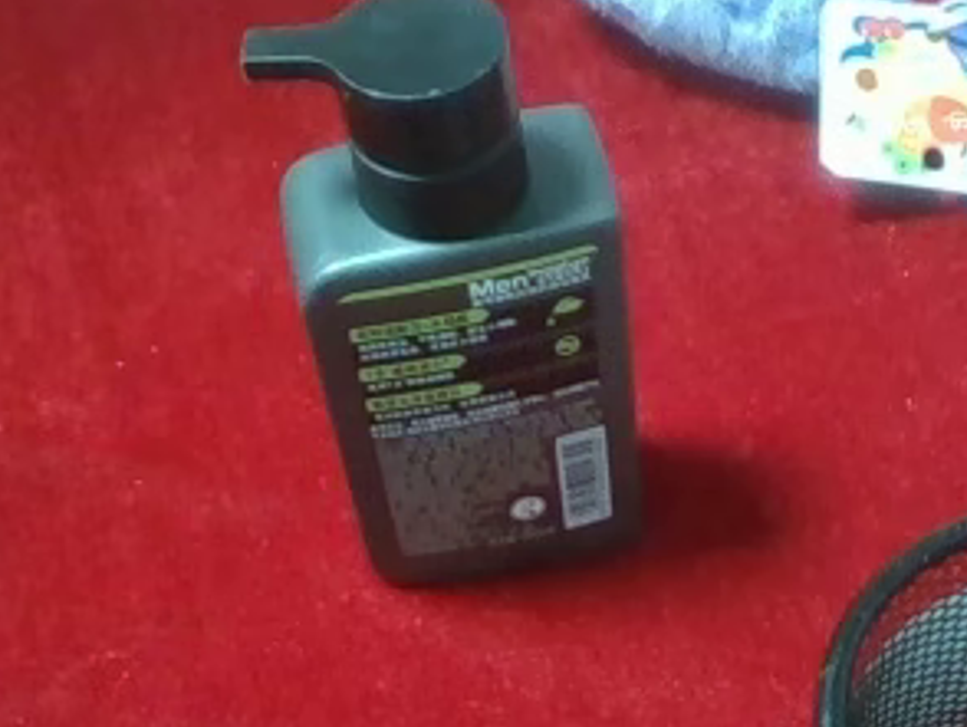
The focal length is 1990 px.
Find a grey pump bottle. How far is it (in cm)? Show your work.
Location: (455, 235)
Edges: (307, 312), (621, 240)
Apparent size = √((621 - 307)² + (312 - 240)²) = 322 px
Physical size ≈ 6.2 cm
Depth = focal length · physical size / apparent size = 1990 · 6.2 / 322 = 38.3 cm
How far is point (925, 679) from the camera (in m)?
0.350
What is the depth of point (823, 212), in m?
0.527
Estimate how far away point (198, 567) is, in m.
0.470
